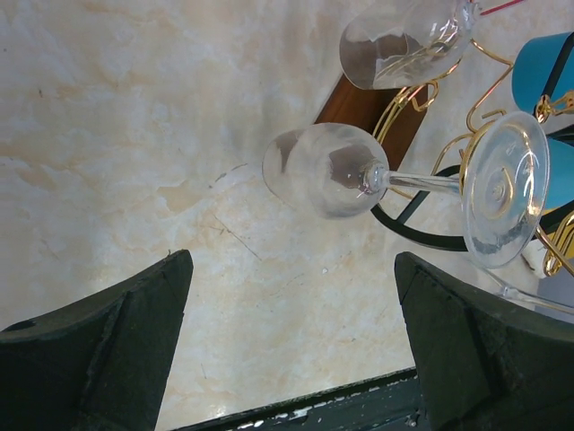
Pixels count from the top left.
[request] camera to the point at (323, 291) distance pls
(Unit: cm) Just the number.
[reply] 44.3
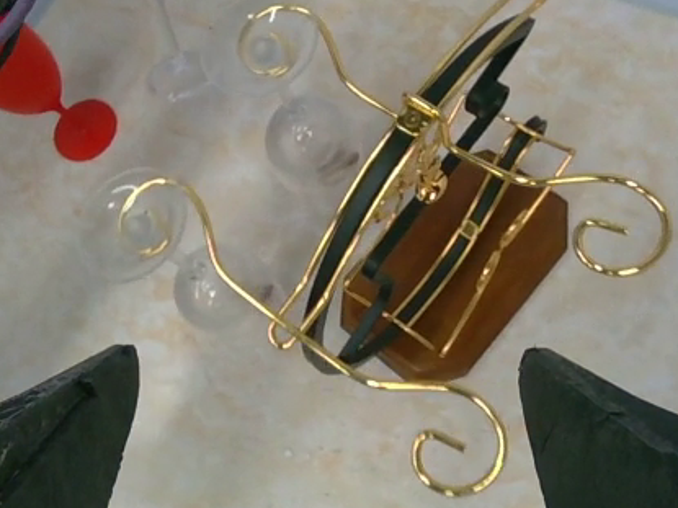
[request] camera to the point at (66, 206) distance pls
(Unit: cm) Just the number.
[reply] 67.5
